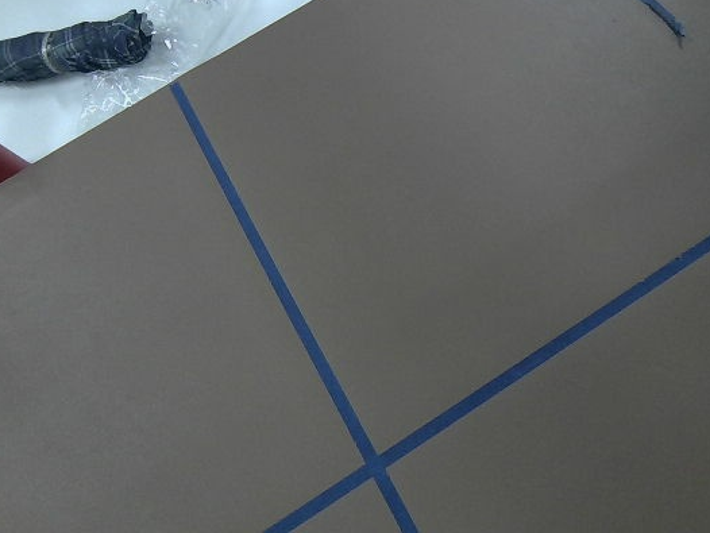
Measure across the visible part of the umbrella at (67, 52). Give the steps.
Actual size ≈ 4.8 cm
Opposite edges: (62, 30), (71, 71)
Size in the image = √((71 - 62)² + (71 - 30)²) = 42 px
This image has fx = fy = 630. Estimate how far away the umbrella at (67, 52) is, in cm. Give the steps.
Distance = focal length · actual size / size in the image = 630 · 4.8 / 42 = 72.0 cm
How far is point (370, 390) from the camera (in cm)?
46.5
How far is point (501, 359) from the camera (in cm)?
46.0
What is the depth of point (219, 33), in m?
0.748
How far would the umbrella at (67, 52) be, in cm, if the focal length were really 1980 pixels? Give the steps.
Distance = focal length · actual size / size in the image = 1980 · 4.8 / 42 = 226.3 cm
